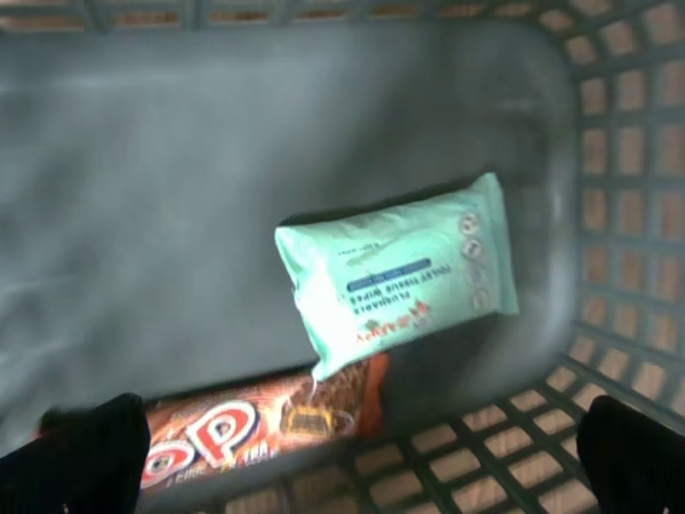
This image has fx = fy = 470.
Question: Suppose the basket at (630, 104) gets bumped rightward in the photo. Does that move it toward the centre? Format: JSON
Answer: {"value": "no"}

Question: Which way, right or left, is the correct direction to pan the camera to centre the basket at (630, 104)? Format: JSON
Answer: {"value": "right"}

